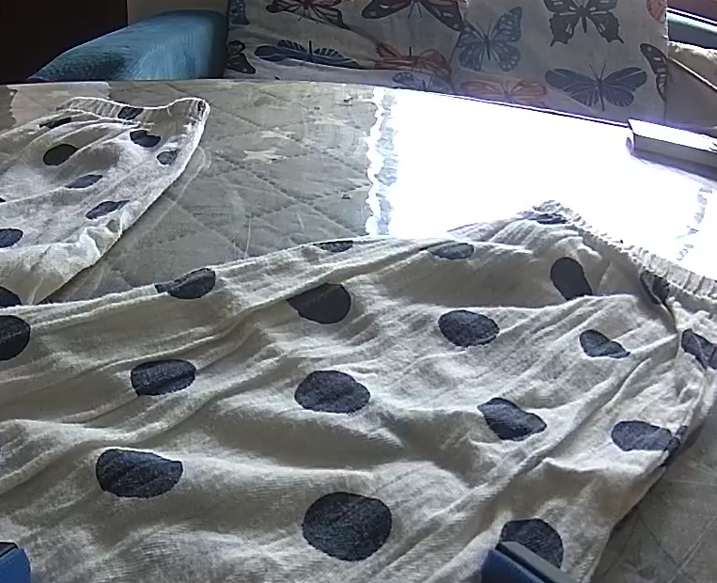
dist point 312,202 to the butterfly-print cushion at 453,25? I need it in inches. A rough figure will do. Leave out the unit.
55
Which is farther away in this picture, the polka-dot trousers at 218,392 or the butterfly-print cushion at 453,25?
butterfly-print cushion
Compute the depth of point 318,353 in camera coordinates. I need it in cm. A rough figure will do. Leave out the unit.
21
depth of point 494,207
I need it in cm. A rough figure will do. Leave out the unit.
34
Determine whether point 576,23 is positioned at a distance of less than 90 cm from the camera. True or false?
false
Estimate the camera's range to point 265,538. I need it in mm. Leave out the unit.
151
